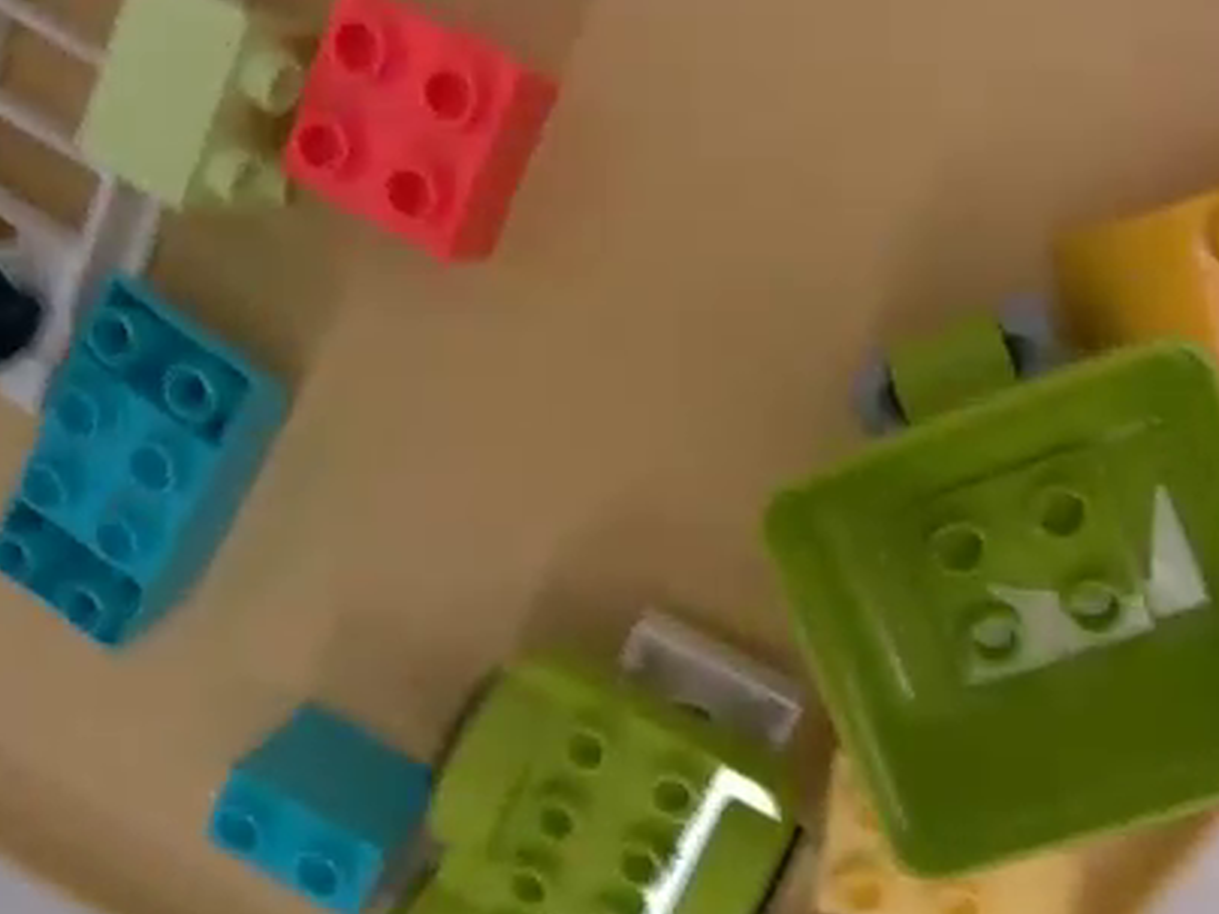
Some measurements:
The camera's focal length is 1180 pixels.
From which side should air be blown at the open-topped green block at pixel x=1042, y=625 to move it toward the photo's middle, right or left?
right
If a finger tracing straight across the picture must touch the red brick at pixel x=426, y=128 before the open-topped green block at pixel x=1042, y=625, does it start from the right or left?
left
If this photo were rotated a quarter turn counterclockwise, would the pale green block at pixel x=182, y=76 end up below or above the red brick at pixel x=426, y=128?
below
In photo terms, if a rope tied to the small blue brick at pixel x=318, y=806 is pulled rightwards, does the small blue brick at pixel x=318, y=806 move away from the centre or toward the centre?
toward the centre
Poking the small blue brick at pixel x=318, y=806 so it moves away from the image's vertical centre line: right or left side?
right
